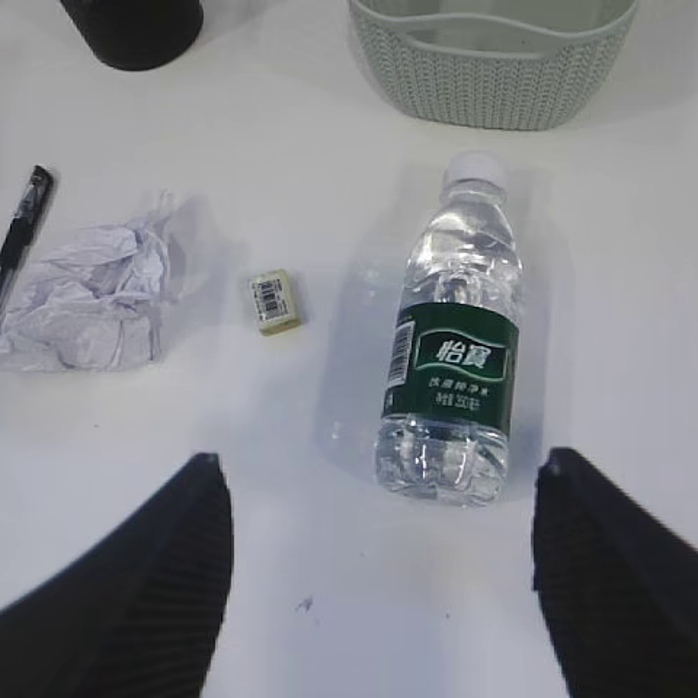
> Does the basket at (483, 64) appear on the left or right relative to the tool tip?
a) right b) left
a)
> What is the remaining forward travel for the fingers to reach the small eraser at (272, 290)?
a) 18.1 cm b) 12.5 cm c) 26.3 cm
c)
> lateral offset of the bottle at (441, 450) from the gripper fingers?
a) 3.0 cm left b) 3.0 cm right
b)
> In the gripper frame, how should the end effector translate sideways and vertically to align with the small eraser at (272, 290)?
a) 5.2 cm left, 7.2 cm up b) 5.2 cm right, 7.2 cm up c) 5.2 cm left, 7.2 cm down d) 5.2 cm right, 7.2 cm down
c)
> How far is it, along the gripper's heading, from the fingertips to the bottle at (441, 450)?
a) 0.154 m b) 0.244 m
a)
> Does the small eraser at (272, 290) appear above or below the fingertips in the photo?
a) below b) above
b)
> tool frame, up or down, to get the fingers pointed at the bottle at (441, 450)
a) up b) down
b)
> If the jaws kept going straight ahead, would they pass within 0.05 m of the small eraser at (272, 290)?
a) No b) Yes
a)
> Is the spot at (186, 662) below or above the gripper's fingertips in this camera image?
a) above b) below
b)
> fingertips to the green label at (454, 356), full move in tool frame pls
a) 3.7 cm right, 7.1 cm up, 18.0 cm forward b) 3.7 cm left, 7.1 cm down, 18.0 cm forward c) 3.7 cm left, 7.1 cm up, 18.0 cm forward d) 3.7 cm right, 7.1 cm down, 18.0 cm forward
d)
